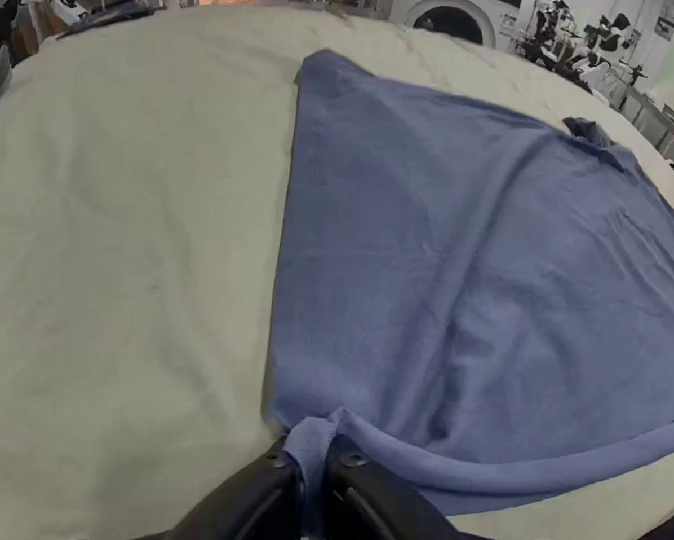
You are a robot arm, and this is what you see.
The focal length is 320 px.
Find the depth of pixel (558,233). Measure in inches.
About 10 inches from the camera.
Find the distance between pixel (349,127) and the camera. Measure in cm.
Looks like 29 centimetres.
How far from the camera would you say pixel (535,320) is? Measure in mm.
Looks like 210 millimetres.
